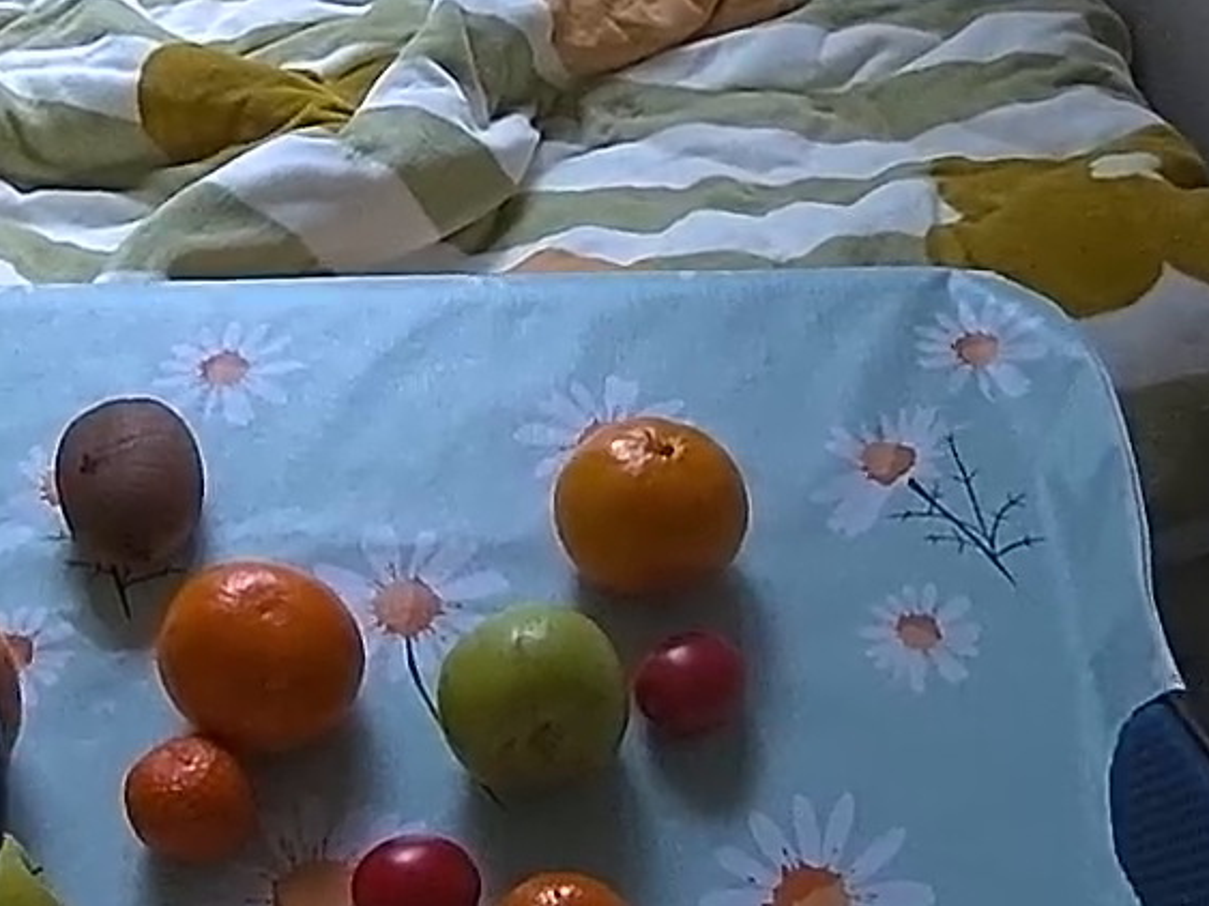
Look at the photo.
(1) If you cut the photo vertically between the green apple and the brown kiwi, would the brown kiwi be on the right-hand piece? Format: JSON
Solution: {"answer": "no"}
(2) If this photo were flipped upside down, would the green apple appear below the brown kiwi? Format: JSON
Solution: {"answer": "no"}
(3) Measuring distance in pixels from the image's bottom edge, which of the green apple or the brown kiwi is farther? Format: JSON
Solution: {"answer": "the brown kiwi"}
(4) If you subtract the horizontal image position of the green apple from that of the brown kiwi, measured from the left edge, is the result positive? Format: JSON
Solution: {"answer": "no"}
